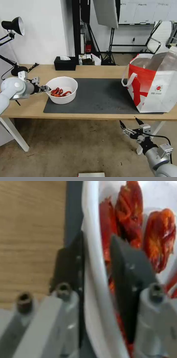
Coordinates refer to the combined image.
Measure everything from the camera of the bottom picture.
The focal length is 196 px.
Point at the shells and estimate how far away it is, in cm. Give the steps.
Pixel: (160, 238)
Endpoints: (143, 236), (174, 243)
Apparent size = sqrt((174 - 143)^2 + (243 - 236)^2) = 32 px
Physical size ≈ 2.8 cm
Distance = focal length * physical size / apparent size = 196 * 2.8 / 32 = 17.1 cm
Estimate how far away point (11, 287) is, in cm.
15.4
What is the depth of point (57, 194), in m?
0.186
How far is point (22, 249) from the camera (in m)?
0.163
